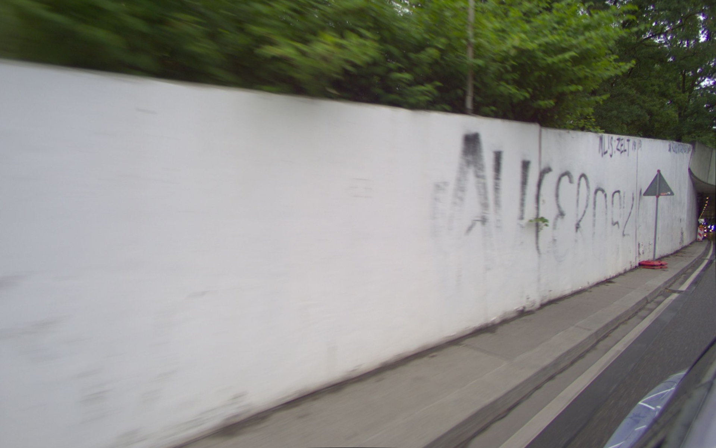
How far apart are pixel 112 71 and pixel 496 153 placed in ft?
14.2

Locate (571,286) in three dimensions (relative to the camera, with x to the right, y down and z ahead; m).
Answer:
(4.06, 1.20, 6.86)

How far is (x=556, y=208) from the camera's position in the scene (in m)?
6.36

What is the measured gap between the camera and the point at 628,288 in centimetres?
762

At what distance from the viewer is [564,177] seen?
6573mm

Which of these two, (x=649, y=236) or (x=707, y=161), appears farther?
(x=707, y=161)

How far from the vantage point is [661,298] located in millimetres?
7417

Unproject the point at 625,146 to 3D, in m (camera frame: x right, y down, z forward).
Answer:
(7.27, -1.88, 9.87)

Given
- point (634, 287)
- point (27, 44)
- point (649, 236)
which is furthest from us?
point (649, 236)

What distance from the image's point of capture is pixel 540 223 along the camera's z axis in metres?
5.88

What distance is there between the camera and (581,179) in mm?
7235

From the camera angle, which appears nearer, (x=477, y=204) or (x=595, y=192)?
(x=477, y=204)

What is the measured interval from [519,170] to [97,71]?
16.7ft

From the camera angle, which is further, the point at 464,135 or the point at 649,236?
the point at 649,236

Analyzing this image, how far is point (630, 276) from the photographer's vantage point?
30.6ft

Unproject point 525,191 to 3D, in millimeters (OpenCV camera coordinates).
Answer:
(2552, -403, 5493)

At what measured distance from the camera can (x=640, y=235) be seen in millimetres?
11499

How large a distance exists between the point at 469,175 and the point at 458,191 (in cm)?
32

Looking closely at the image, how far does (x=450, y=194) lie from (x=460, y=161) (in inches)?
16.6

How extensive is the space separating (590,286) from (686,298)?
1891mm

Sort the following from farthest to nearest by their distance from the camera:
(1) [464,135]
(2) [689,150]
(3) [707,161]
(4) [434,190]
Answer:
(3) [707,161] → (2) [689,150] → (1) [464,135] → (4) [434,190]

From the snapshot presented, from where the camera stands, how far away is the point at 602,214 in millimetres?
8404

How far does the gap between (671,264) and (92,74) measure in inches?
598
